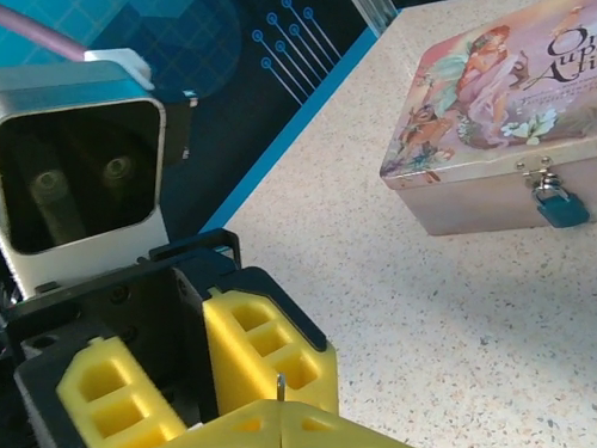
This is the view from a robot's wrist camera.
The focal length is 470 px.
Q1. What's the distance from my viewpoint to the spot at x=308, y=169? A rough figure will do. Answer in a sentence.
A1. From the lens, the spot at x=308, y=169 is about 666 mm away.

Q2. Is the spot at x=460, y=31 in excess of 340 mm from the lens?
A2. Yes.

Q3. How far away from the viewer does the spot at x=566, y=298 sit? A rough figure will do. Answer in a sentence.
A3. The spot at x=566, y=298 sits 332 mm from the camera.

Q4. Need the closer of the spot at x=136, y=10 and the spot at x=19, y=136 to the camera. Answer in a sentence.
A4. Between the spot at x=19, y=136 and the spot at x=136, y=10, the nearer to the camera turns out to be the spot at x=19, y=136.

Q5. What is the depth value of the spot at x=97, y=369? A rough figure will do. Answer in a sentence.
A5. The spot at x=97, y=369 lies at roughly 113 mm from the camera.

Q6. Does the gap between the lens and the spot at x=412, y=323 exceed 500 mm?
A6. No.

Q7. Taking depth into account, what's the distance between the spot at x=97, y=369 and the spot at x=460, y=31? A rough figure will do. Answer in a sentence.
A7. Measured in 3D, the distance from the spot at x=97, y=369 to the spot at x=460, y=31 is 653 mm.

